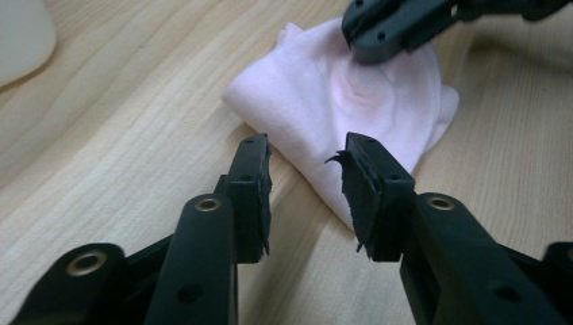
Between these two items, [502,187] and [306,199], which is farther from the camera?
[502,187]

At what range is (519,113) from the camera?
0.177 meters

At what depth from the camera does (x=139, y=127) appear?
12.7 cm

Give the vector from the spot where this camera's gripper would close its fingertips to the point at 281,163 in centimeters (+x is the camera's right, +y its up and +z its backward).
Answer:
(-1.2, 0.2, -2.0)

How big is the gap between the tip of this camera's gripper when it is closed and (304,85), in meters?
0.032

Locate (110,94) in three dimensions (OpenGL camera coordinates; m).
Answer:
(-0.080, 0.031, -0.133)

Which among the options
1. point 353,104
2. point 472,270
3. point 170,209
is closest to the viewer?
point 472,270

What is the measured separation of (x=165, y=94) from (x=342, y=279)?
0.113m

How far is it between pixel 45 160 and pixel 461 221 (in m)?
0.142

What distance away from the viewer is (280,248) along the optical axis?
113 mm

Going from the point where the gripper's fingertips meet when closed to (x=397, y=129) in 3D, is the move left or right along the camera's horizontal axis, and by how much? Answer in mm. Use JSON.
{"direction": "right", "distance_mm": 40}

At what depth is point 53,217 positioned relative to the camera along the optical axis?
0.342 feet

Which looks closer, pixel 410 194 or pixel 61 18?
pixel 410 194

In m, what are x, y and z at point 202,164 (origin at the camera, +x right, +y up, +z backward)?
(-0.036, -0.001, -0.124)

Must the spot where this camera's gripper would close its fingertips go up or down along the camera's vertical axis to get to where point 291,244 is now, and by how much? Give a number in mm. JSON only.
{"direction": "down", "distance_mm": 30}

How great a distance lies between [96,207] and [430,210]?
0.366 ft

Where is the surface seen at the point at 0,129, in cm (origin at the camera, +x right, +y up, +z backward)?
(-11.4, 1.3, -11.6)

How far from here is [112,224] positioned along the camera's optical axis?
0.107 metres

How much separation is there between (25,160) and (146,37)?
3.22 inches

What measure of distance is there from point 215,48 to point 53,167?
9.4 cm

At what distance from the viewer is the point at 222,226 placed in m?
0.061

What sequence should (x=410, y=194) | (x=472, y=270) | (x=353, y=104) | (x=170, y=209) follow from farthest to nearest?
(x=353, y=104) > (x=170, y=209) > (x=410, y=194) > (x=472, y=270)

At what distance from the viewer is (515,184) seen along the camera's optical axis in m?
0.149

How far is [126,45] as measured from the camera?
14.8cm

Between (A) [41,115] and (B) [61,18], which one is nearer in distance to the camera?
(A) [41,115]

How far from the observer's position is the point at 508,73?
195mm

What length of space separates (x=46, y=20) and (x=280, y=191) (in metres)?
0.128
